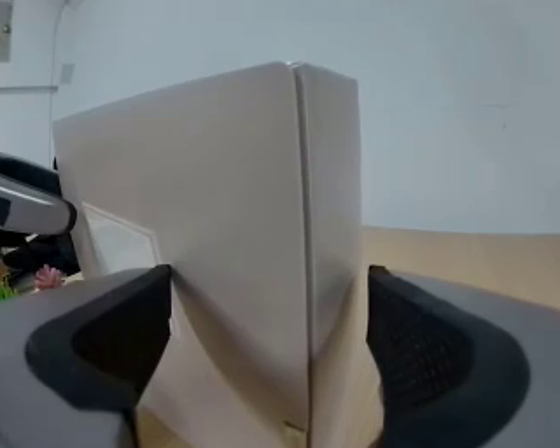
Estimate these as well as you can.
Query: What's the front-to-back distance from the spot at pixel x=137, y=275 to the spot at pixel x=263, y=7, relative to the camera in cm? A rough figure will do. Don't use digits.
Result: fifty-five centimetres
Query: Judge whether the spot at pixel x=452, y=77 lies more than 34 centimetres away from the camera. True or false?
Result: true
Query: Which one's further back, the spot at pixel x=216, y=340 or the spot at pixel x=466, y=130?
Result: the spot at pixel x=466, y=130
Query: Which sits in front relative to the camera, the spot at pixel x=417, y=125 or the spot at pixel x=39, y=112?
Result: the spot at pixel x=417, y=125
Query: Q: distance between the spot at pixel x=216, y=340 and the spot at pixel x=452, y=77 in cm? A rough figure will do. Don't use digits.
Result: sixty-nine centimetres
